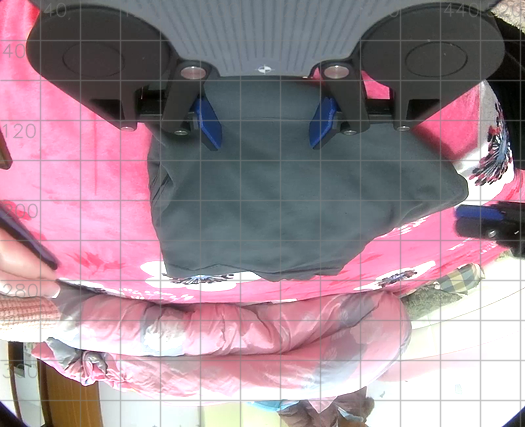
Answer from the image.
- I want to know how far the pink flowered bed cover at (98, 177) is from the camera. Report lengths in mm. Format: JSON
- {"estimate_mm": 173}
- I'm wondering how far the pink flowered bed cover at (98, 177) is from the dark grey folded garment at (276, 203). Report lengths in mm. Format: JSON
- {"estimate_mm": 150}
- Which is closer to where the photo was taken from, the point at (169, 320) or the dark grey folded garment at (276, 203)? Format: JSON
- {"estimate": "dark grey folded garment at (276, 203)"}
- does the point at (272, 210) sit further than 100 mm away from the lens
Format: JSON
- {"estimate": true}
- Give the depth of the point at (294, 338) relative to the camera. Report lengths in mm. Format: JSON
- {"estimate_mm": 679}
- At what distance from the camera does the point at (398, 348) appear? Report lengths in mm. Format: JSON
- {"estimate_mm": 641}
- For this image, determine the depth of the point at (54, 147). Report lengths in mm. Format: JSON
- {"estimate_mm": 137}
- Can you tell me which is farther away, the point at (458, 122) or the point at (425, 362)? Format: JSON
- {"estimate": "point at (425, 362)"}
